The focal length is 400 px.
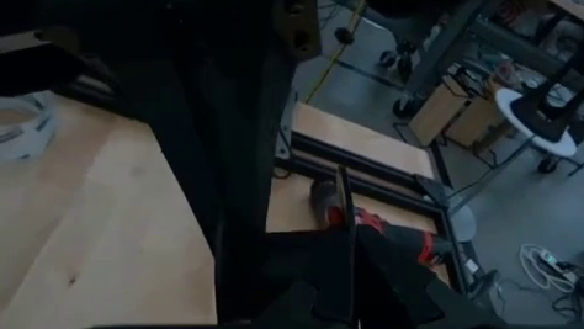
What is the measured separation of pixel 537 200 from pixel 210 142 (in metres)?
2.909

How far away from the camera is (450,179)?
87.82 inches

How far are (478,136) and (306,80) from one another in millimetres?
1152

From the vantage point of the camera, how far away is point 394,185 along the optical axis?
2.214ft

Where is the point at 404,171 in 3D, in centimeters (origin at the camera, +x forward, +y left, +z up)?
(69.3, -19.8, -1.3)

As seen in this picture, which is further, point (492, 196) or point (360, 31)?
point (360, 31)

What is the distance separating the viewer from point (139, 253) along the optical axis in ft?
1.420

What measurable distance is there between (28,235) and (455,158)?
2372 millimetres

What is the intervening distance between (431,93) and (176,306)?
229.0cm

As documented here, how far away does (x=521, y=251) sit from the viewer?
2.052m

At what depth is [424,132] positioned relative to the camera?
236.1cm

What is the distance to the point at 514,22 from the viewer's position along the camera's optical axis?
2.347 m

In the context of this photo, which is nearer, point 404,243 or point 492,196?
point 404,243

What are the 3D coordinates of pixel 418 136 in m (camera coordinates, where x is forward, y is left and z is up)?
(2.397, -0.767, 0.171)

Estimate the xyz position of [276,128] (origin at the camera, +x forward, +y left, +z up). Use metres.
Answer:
(0.120, 0.004, 0.010)

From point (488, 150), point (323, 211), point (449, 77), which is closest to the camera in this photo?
point (323, 211)

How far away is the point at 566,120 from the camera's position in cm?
153.1

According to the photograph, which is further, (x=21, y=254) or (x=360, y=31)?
(x=360, y=31)

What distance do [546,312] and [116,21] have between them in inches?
88.21

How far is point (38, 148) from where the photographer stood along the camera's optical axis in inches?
18.15

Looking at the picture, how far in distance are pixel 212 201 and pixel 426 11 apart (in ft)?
0.338

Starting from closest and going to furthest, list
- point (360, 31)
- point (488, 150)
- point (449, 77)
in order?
1. point (449, 77)
2. point (488, 150)
3. point (360, 31)

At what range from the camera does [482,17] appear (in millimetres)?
2120
